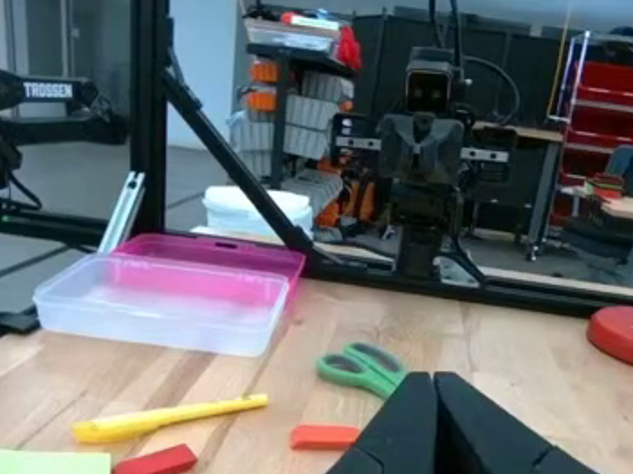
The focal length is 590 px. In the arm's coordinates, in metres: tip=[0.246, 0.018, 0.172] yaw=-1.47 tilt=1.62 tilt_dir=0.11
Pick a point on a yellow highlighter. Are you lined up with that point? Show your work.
Yellow highlighter: at (107, 429)
Spot straight below the gripper: below the picture
Offset right in the picture ≈ -0.167 m
Offset up in the picture ≈ 0.240 m
Picture right, in the arm's axes = (cos(yaw), sin(yaw)) = (cos(-1.47), sin(-1.47)) = (0.101, -0.995)
Picture up, in the arm's axes = (-sin(yaw), cos(yaw)) = (0.995, 0.101)
Move = offset right · picture right + offset up · picture up = -0.167 · (0.101, -0.995) + 0.240 · (0.995, 0.101) = (0.222, 0.190) m
Goal = tip + move = (0.246, 0.018) + (0.222, 0.190) = (0.468, 0.208) m
Distance to move = √(0.222² + 0.190²) = 0.292 m
Lined up (within 0.02 m)? 0.292 ≥ 0.02, so no
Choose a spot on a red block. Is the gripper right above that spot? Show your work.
Red block: at (139, 471)
Spot straight below the gripper: below the picture
Offset right in the picture ≈ -0.131 m
Offset up in the picture ≈ 0.204 m
Picture right, in the arm's axes = (cos(yaw), sin(yaw)) = (cos(-1.47), sin(-1.47)) = (0.101, -0.995)
Picture up, in the arm's axes = (-sin(yaw), cos(yaw)) = (0.995, 0.101)
Move = offset right · picture right + offset up · picture up = -0.131 · (0.101, -0.995) + 0.204 · (0.995, 0.101) = (0.190, 0.151) m
Goal = tip + move = (0.246, 0.018) + (0.190, 0.151) = (0.436, 0.169) m
Distance to move = √(0.190² + 0.151²) = 0.243 m
Lined up (within 0.02 m)? 0.243 ≥ 0.02, so no
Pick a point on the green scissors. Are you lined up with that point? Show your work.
Green scissors: at (363, 366)
Spot straight below the gripper: below the picture
Offset right in the picture ≈ 0.002 m
Offset up in the picture ≈ 0.375 m
Picture right, in the arm's axes = (cos(yaw), sin(yaw)) = (cos(-1.47), sin(-1.47)) = (0.101, -0.995)
Picture up, in the arm's axes = (-sin(yaw), cos(yaw)) = (0.995, 0.101)
Move = offset right · picture right + offset up · picture up = 0.002 · (0.101, -0.995) + 0.375 · (0.995, 0.101) = (0.373, 0.036) m
Goal = tip + move = (0.246, 0.018) + (0.373, 0.036) = (0.619, 0.054) m
Distance to move = √(0.373² + 0.036²) = 0.375 m
Lined up (within 0.02 m)? 0.375 ≥ 0.02, so no
